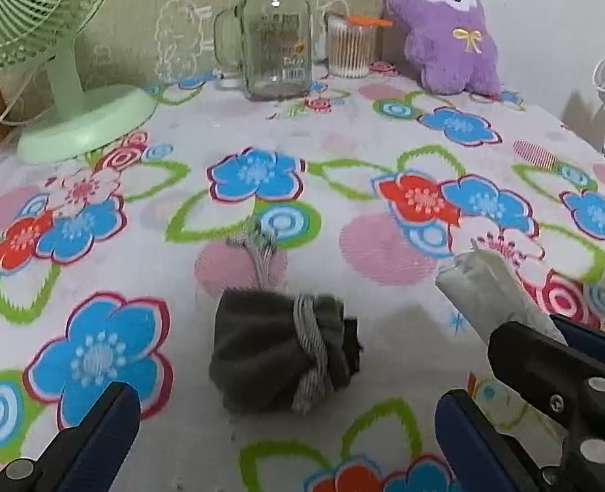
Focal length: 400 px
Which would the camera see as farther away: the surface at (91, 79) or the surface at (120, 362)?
The surface at (91, 79).

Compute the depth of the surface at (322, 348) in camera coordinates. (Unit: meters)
0.143 m.

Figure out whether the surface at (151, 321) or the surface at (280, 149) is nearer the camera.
The surface at (151, 321).

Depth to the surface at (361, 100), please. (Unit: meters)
0.418 m.

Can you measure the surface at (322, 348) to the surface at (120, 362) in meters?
0.105 m.

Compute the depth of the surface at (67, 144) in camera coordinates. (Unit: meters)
0.347 m.

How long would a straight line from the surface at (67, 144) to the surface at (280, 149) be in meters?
0.218 m.

